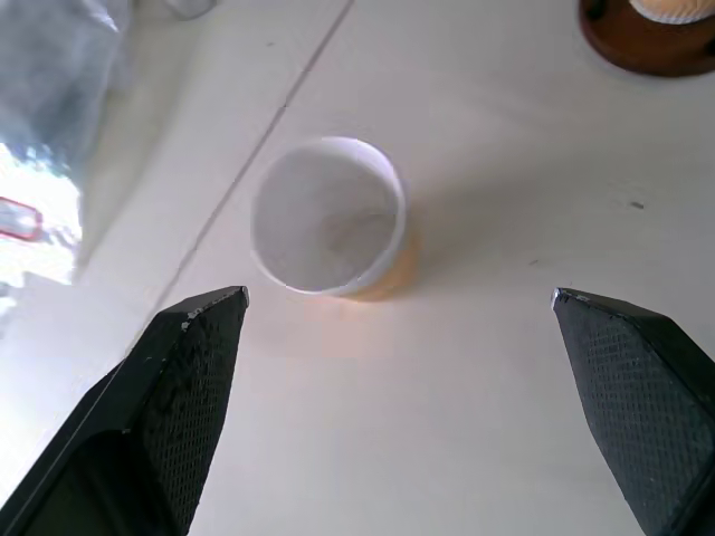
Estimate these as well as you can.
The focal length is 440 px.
Depth comparison between the surface at 444,213 and the surface at 235,95: which is farther? Tell me briefly.
Answer: That would be the surface at 235,95.
Of the surface at 209,408 and the surface at 227,126, which has the smaller depth? Tell me briefly.
Answer: It's the surface at 209,408.
How far away from the viewer does the surface at 50,31 sit? Tell me briefly.
Answer: 0.323 m.
In this picture, how far from the camera is the surface at 251,72? Tell me briefly.
Answer: Approximately 0.322 m.
Compute the depth of the surface at 219,105 in camera coordinates. Tell me briefly.
Answer: Roughly 0.325 m.
Checking: how far is the surface at 219,105 from the surface at 50,31? Tell me briefly.
Answer: The distance is about 0.136 m.
